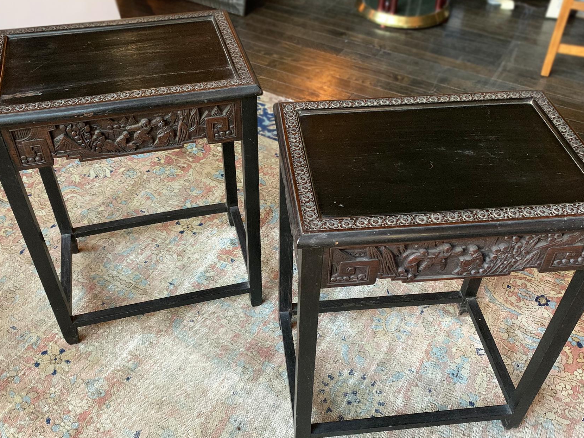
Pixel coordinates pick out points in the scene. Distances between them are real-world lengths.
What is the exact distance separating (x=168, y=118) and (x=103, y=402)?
2.80 ft

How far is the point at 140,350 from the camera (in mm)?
1785

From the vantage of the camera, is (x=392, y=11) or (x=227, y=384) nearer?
(x=227, y=384)

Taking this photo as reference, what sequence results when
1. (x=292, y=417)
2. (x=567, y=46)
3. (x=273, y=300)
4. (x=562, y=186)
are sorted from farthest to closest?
1. (x=567, y=46)
2. (x=273, y=300)
3. (x=292, y=417)
4. (x=562, y=186)

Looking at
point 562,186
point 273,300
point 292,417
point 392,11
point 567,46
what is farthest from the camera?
point 392,11

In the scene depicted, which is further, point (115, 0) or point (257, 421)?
point (115, 0)

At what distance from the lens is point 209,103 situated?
1.43 metres

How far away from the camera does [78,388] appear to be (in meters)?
1.68

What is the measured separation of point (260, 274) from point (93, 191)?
37.8 inches

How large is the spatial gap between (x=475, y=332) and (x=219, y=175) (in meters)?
1.24

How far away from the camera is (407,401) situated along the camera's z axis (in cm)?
167

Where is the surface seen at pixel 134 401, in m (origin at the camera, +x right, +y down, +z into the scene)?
(-0.46, 0.54, 1.65)

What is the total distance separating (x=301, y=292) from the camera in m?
1.20

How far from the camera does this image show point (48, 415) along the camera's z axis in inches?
63.6

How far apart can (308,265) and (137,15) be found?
313 centimetres

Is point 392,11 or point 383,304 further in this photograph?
point 392,11

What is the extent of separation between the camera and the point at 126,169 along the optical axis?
98.5 inches

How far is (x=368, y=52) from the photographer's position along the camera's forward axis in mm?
3406

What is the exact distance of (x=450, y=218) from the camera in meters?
1.14

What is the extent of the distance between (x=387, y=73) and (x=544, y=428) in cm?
217

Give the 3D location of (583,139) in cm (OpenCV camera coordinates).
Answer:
(141, -39, 274)

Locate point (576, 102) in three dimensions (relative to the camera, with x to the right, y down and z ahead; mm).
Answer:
(1515, -618, 3007)

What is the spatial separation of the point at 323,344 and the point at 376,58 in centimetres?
209
